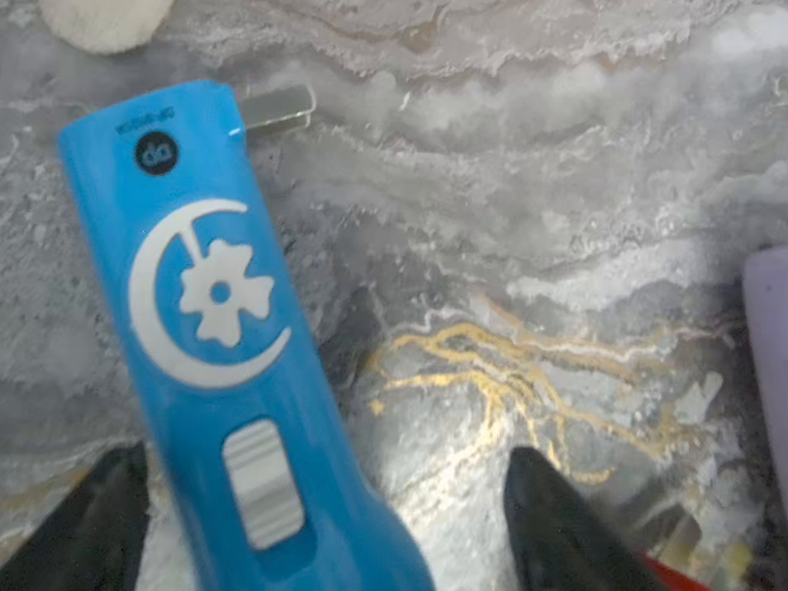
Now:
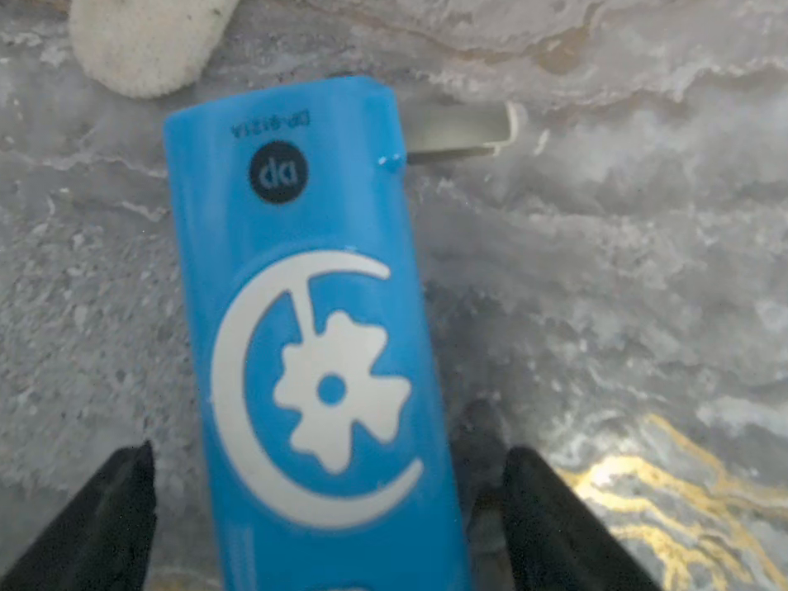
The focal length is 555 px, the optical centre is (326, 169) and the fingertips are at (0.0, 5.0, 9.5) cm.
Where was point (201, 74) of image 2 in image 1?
[151, 38]
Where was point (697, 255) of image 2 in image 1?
[506, 181]
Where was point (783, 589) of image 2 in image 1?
[559, 407]
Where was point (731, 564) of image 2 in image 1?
[528, 393]
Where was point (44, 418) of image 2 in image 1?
[3, 320]
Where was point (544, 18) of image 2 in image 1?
[407, 13]
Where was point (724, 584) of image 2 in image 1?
[524, 407]
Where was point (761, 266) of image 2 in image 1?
[545, 188]
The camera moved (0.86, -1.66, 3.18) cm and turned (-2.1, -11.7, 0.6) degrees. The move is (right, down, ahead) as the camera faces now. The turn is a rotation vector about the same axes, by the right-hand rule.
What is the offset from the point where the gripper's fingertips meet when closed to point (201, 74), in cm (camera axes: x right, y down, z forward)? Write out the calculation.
In image 1: (151, 38)
Lens distortion: small
Corrected for the turn = (151, 38) rotated by (2.1, 11.7, -0.6) degrees = (267, 23)
Shift in x = 267 − 201 = 66 px
Pixels from centre = 267 − 326 = -59 px
Depth = (focal length × move right − pixels from centre × move ahead) ÷ shift = (555 × 0.86 − (-59) × 3.18) ÷ 66 = (477.3 − (-187.62)) ÷ 66 = 664.92 ÷ 66 = 10.1 cm
Right of the camera = (x − centre x) × depth ÷ focal length = (201 − 326) × 10.1 ÷ 555 = -2.3 cm
Down from the camera = (y − centre y) × depth ÷ focal length = (74 − 169) × 10.1 ÷ 555 = -1.7 cm
Offset = (right, down, depth) − fingertips = (-2.3, -1.7, 10.1) − (0.0, 5.0, 9.5) = (-2.3, -6.7, 0.6) cm
Between the fingers? no
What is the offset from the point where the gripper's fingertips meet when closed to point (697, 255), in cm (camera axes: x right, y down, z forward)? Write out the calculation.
In image 1: (506, 181)
Lens distortion: small
Corrected for the turn = (506, 181) rotated by (2.1, 11.7, -0.6) degrees = (642, 158)
Shift in y = 158 − 255 = -97 px
Pixels from centre = 158 − 169 = -11 px
Depth = (focal length × move down − pixels from centre × move ahead) ÷ shift = (555 × (-1.66) − (-11) × 3.18) ÷ (-97) = (-921.3 − (-34.98)) ÷ (-97) = -886.32 ÷ (-97) = 9.1 cm
Right of the camera = (x − centre x) × depth ÷ focal length = (697 − 326) × 9.1 ÷ 555 = 6.1 cm
Down from the camera = (y − centre y) × depth ÷ focal length = (255 − 169) × 9.1 ÷ 555 = 1.4 cm
Offset = (right, down, depth) − fingertips = (6.1, 1.4, 9.1) − (0.0, 5.0, 9.5) = (6.1, -3.6, -0.4) cm
Between the fingers? no
